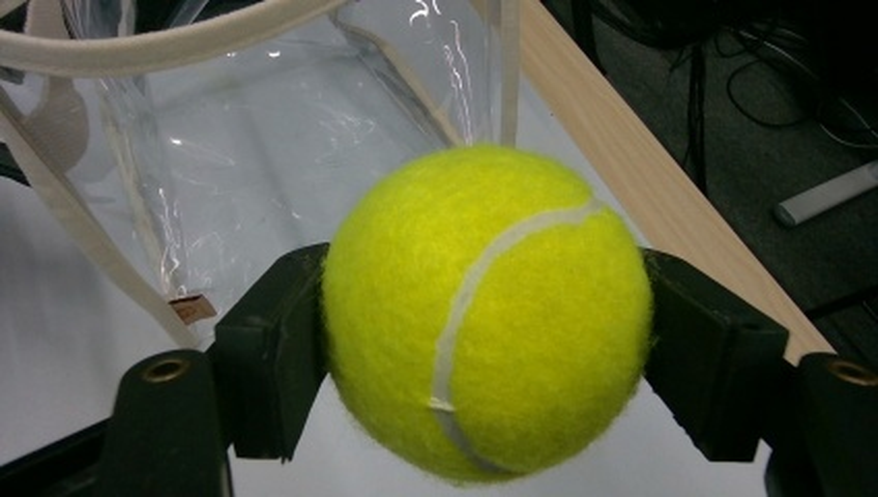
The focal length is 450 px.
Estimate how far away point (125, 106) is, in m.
0.352
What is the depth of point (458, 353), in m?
0.069
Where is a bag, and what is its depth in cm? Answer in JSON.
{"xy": [201, 135], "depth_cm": 36.7}
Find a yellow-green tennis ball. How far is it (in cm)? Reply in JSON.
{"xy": [489, 297], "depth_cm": 7.0}
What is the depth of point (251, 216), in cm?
33.8
